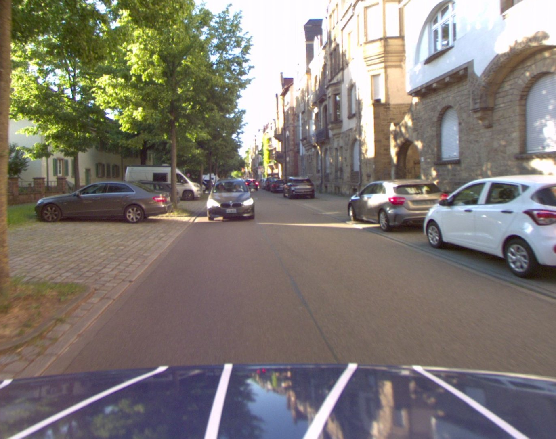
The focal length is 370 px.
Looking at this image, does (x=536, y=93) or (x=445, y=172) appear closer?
(x=536, y=93)

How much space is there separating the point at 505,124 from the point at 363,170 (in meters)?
11.8

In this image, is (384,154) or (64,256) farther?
(384,154)

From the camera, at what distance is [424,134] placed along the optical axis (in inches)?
622

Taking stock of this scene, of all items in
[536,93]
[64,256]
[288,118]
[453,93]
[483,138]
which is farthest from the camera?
[288,118]

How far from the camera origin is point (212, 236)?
11043 mm

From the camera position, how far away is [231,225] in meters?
13.1

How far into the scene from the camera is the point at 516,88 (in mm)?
10881

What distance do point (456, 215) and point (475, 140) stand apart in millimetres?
6525

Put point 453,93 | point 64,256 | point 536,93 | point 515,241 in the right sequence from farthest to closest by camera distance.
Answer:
point 453,93, point 536,93, point 64,256, point 515,241

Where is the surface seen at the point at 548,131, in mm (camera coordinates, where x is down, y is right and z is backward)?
(-2318, 6829, -10282)

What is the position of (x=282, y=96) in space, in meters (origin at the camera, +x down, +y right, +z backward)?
(-18.10, 0.29, -52.85)

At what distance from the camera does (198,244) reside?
368 inches

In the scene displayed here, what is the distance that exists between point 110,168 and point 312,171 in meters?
21.8

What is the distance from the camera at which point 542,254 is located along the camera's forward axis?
18.4 ft

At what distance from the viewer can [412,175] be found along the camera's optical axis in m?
21.6

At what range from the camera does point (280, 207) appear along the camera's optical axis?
21.4 meters

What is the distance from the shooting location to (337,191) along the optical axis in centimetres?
2920

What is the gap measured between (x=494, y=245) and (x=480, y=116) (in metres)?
7.01

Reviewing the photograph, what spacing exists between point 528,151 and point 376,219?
172 inches

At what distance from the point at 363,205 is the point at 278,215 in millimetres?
5822

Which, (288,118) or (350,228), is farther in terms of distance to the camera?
(288,118)

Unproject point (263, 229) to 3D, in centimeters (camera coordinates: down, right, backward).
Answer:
(31, -57, -1239)
